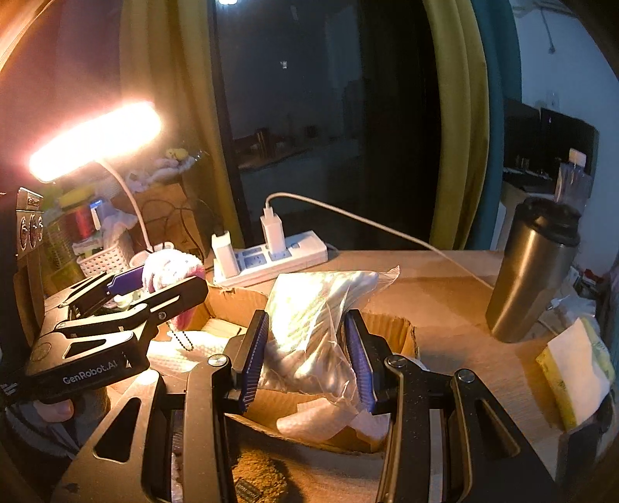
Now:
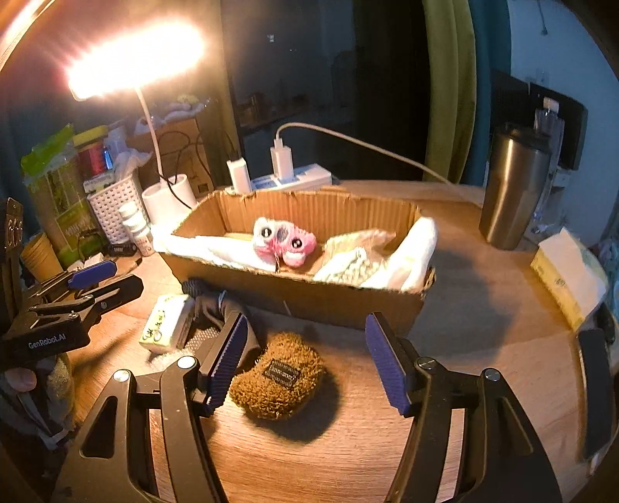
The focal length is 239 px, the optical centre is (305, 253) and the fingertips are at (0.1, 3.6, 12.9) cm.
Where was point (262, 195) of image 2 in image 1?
[240, 293]
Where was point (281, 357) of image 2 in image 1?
[247, 477]
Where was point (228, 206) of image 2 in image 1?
[209, 295]
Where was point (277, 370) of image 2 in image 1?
[243, 488]
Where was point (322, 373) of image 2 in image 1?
[284, 494]
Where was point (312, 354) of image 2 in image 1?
[277, 476]
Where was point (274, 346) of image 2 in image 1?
[242, 465]
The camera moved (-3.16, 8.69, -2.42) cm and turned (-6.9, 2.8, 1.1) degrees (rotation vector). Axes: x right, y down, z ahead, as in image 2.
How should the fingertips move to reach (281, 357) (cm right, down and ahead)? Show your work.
In image 1: (247, 477)
Lens distortion: too large to triangulate
Estimated depth ≈ 16.4 cm
Right of the camera ≈ -1.8 cm
Down from the camera ≈ 7.7 cm
From the fingertips = (right, down, depth) - fingertips = (-1.8, 7.7, 16.4) - (0.1, 3.6, 12.9) = (-1.9, 4.1, 3.5) cm
Would closing now pinch that exact spot? no
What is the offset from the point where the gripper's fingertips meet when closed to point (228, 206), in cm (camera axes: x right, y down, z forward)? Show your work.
In image 1: (209, 295)
Lens distortion: too large to triangulate
Estimated depth ≈ 31.1 cm
Right of the camera ≈ -10.6 cm
Down from the camera ≈ -6.4 cm
From the fingertips = (right, down, depth) - fingertips = (-10.6, -6.4, 31.1) - (0.1, 3.6, 12.9) = (-10.7, -10.0, 18.2) cm
Would closing now pinch that exact spot? no
